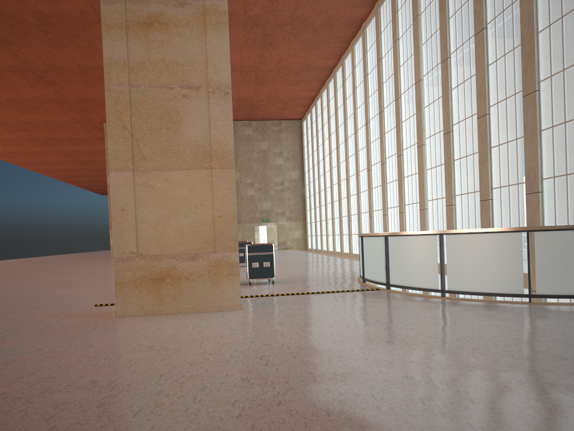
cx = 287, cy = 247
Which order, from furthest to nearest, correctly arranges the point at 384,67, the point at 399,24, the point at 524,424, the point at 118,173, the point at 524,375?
the point at 384,67 > the point at 399,24 > the point at 118,173 > the point at 524,375 > the point at 524,424

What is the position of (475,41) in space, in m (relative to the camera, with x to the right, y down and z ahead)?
(7.99, -8.76, 21.08)

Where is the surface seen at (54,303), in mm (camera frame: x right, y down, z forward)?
(-7287, 1731, 15557)

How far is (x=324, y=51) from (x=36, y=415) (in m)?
41.7

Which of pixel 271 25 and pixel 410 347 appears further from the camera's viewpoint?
pixel 271 25

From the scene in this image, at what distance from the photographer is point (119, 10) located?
1191 centimetres

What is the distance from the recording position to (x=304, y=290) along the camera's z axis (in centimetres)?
1618

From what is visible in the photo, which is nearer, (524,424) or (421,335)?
(524,424)

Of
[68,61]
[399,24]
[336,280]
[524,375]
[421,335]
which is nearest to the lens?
[524,375]

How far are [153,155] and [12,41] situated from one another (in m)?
33.5

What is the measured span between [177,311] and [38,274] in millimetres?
24624

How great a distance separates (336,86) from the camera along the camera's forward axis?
152ft

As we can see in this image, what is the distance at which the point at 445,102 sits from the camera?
79.1 feet

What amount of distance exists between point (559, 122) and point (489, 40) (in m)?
5.93

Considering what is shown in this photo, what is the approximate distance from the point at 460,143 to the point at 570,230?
12996 mm

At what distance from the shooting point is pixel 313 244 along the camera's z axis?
62.8 meters

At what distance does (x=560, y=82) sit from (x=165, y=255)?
45.0 ft

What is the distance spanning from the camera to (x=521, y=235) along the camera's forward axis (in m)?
11.5

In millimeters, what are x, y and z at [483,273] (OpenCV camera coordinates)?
(4790, 622, 12094)

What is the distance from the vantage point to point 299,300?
13709 millimetres

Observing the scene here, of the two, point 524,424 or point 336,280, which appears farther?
point 336,280

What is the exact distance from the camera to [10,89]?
160 feet

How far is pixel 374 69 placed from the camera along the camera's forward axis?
35.3 meters
